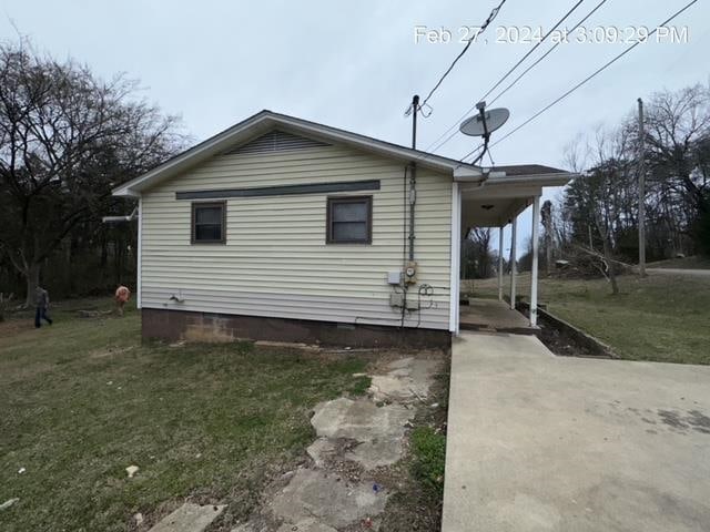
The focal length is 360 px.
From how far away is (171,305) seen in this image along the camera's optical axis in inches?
288

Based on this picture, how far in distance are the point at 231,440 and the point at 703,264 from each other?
29058 mm

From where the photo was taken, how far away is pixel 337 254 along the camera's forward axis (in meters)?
6.09

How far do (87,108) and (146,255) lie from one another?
10.2m

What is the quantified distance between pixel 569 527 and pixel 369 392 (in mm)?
2431

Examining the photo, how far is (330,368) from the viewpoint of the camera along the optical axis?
5.02 meters

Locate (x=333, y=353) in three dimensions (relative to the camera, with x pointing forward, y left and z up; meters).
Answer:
(5.83, 0.35, -1.39)

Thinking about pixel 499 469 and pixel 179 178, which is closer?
pixel 499 469

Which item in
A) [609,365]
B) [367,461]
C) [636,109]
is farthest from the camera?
[636,109]

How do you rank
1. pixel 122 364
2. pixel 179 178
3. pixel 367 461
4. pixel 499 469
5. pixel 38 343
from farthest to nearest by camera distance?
pixel 38 343 > pixel 179 178 > pixel 122 364 > pixel 367 461 > pixel 499 469

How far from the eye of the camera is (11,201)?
48.8 feet

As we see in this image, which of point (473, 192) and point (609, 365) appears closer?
point (609, 365)

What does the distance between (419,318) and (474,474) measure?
11.9 ft

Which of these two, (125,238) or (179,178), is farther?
(125,238)

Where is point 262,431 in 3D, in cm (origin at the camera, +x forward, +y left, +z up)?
(325, 82, -148)

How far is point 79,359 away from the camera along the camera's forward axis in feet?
21.5

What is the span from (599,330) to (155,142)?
1727 cm

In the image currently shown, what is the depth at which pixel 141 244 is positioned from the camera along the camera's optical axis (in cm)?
738

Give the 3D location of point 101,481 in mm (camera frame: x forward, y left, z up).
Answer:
(2697, 1874, -1595)

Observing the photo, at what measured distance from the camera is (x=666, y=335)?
736 cm

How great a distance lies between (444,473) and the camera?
2.21 m

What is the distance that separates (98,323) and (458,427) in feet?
41.2

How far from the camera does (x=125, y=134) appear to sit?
14508 millimetres
